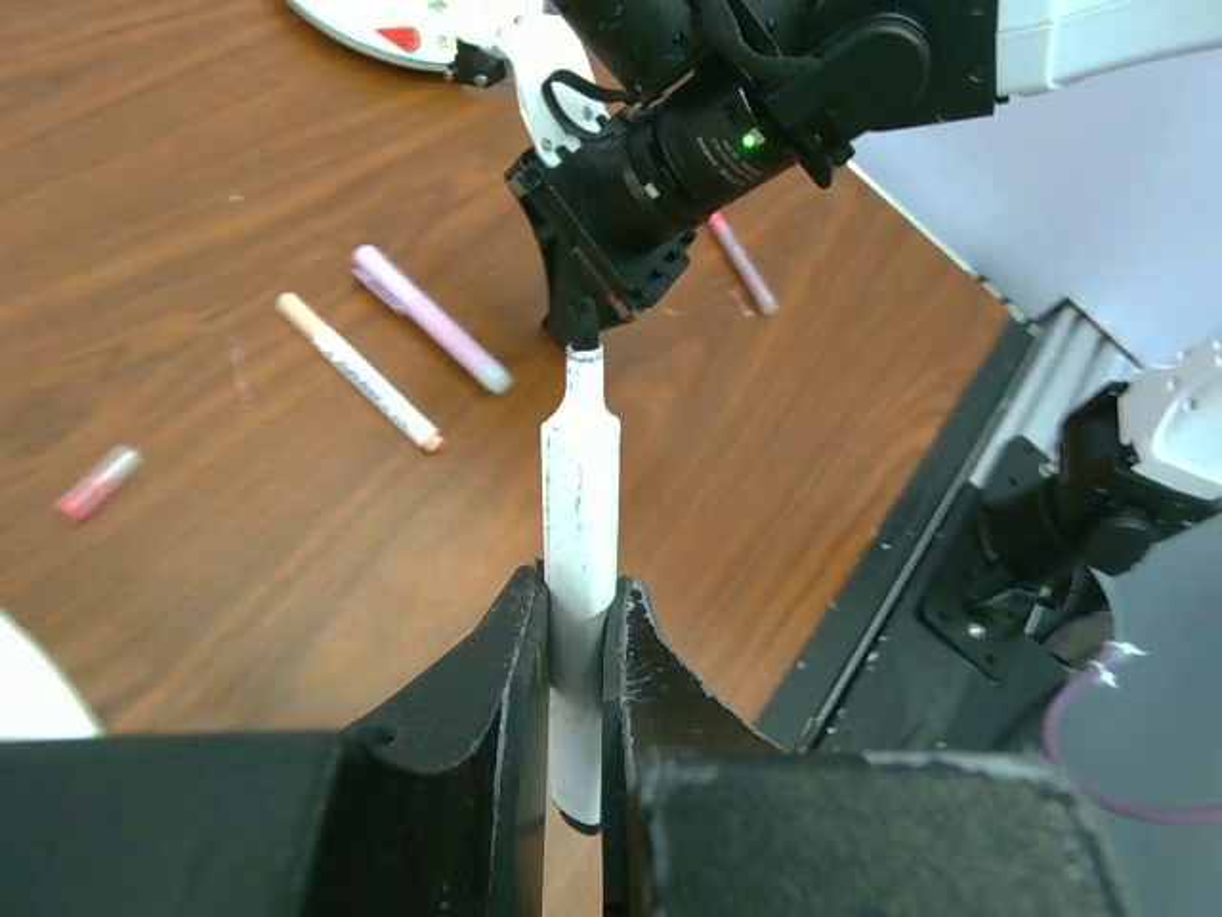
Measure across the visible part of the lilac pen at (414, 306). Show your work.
True size ≈ 11.8 cm
Edge pixels: (355, 251), (503, 390)
Apparent size = √((503 − 355)² + (390 − 251)²) = 203 px
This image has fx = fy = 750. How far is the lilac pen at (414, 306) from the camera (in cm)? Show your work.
Distance = focal length × true size ÷ apparent size = 750 × 11.8 ÷ 203 = 43.6 cm
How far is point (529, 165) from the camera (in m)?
0.359
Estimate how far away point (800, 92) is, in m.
0.269
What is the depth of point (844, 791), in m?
0.033
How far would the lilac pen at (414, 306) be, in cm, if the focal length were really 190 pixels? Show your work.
Distance = focal length × true size ÷ apparent size = 190 × 11.8 ÷ 203 = 11.0 cm
